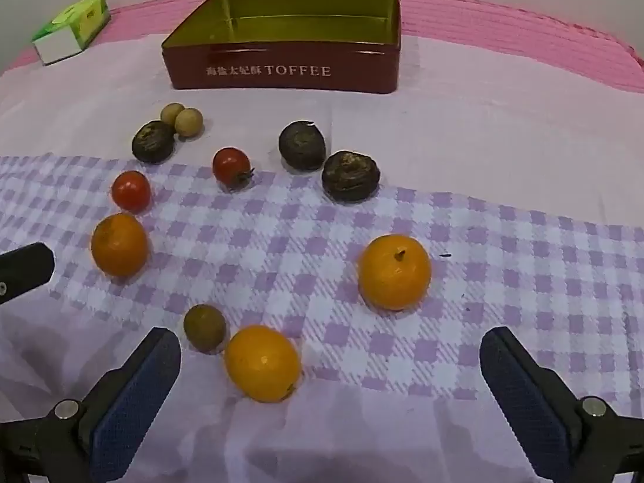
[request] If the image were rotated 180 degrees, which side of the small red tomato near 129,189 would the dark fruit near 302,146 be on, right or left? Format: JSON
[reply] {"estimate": "left"}
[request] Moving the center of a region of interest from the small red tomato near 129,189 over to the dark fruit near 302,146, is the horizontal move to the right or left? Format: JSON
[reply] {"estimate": "right"}
